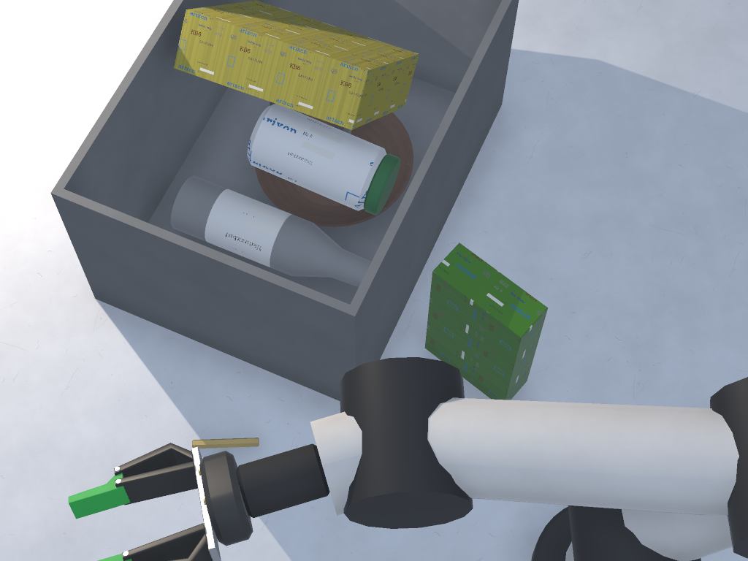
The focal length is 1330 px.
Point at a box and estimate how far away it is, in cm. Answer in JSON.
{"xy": [296, 61], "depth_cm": 124.8}
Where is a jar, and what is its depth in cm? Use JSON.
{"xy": [323, 158], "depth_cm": 133.3}
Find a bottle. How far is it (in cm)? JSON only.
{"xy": [262, 233], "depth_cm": 136.0}
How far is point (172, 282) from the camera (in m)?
1.258
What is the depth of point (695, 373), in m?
1.359
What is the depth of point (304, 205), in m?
1.430
